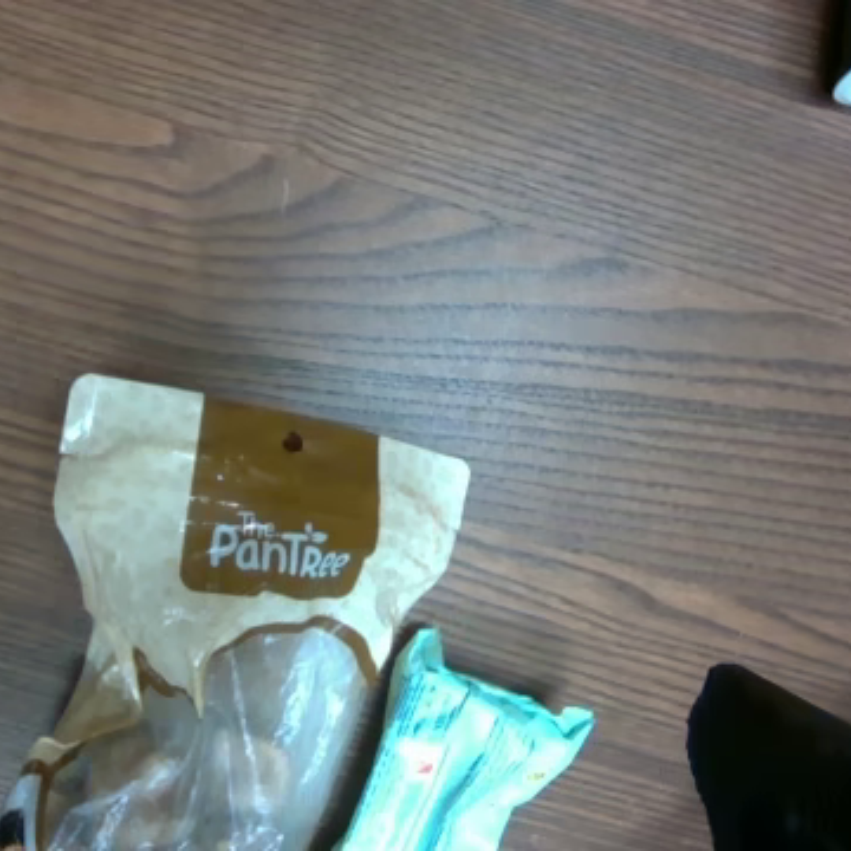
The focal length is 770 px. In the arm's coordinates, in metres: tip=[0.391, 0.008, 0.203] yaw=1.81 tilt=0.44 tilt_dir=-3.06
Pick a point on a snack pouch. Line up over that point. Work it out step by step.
Snack pouch: pixel (258, 521)
Spot straight below the gripper: (283, 521)
Gap right in the image ≈ -0.008 m
Gap up in the image ≈ 0.000 m
Image right, in the arm's axes = (cos(yaw), sin(yaw)) = (cos(1.81), sin(1.81)) = (-0.237, 0.972)
Image up, in the arm's axes = (-sin(yaw), cos(yaw)) = (-0.972, -0.237)
Move = gap right × image right + gap up × image up = -0.008 × (-0.237, 0.972) + 0.000 × (-0.972, -0.237) = (0.002, -0.008) m
New position = tip + move = (0.391, 0.008) + (0.002, -0.008) = (0.393, 0.000) m
Distance to move = √(0.002² + (-0.008)²) = 0.008 m
Lined up before moving (within 0.02 m)? 0.008 < 0.02, so yes
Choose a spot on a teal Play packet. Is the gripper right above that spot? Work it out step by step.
Teal Play packet: pixel (473, 748)
Spot straight below the gripper: (283, 521)
Gap right in the image ≈ 0.071 m
Gap up in the image ≈ -0.085 m
Image right, in the arm's axes = (cos(yaw), sin(yaw)) = (cos(1.81), sin(1.81)) = (-0.237, 0.972)
Image up, in the arm's axes = (-sin(yaw), cos(yaw)) = (-0.972, -0.237)
Move = gap right × image right + gap up × image up = 0.071 × (-0.237, 0.972) + (-0.085) × (-0.972, -0.237) = (0.066, 0.089) m
New position = tip + move = (0.391, 0.008) + (0.066, 0.089) = (0.457, 0.097) m
Distance to move = √(0.066² + 0.089²) = 0.111 m
Lined up (within 0.02 m)? 0.111 ≥ 0.02, so no
